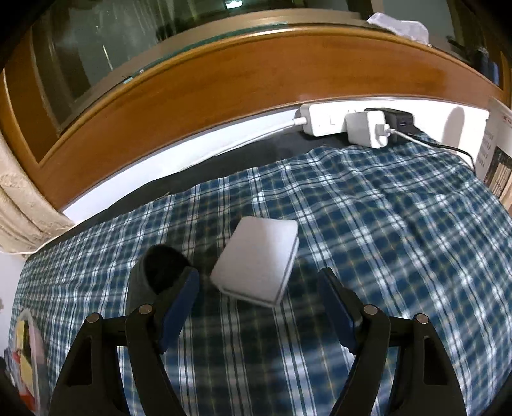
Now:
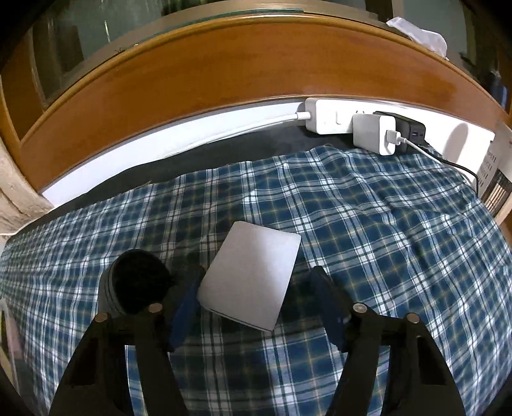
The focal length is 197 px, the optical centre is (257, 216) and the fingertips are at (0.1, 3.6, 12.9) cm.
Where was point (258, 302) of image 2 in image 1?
[264, 282]
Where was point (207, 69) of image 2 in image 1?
[208, 89]
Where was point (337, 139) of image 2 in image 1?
[334, 139]
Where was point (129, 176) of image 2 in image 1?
[148, 190]
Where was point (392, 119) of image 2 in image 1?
[380, 113]
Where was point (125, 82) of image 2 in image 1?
[134, 107]
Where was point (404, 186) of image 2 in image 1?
[398, 174]
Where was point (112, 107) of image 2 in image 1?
[125, 130]
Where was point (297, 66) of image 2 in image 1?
[290, 77]
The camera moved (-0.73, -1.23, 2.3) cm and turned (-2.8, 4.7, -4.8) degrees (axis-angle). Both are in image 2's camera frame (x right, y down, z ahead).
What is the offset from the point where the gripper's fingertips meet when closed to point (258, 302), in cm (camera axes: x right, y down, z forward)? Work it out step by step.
Match in image 1: (264, 282)
Lens distortion: too large to triangulate
Estimated depth ~ 9.5 cm
Right of the camera ~ 0.0 cm
Down from the camera ~ 4.4 cm
Offset = (right, down, depth) - fingertips = (0.0, 4.4, 9.5) - (0.1, 3.6, 12.9) = (-0.1, 0.8, -3.4) cm
Between the fingers? maybe
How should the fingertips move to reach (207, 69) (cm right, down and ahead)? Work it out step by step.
Match in image 1: (208, 89)
Lens distortion: too large to triangulate
Estimated depth ~ 16.5 cm
Right of the camera ~ -5.4 cm
Down from the camera ~ -16.0 cm
Offset = (right, down, depth) - fingertips = (-5.4, -16.0, 16.5) - (0.1, 3.6, 12.9) = (-5.5, -19.6, 3.6) cm
Between the fingers? no
